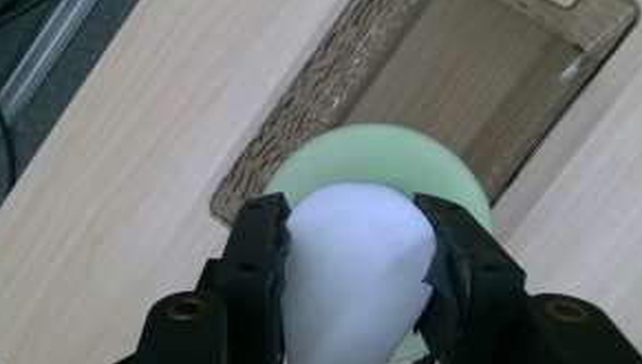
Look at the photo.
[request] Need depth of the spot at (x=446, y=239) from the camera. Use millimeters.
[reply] It's roughly 92 mm from the lens.
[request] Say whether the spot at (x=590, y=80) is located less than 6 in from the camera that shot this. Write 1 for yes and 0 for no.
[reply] 0
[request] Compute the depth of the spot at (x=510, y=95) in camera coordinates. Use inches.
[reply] I'd say 14.7 in.
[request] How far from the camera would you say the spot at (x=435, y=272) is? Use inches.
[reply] Roughly 3.6 in.
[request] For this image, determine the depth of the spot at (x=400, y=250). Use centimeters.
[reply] Roughly 9.4 cm from the viewpoint.
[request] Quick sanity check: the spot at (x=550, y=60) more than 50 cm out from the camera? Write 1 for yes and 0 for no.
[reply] 0
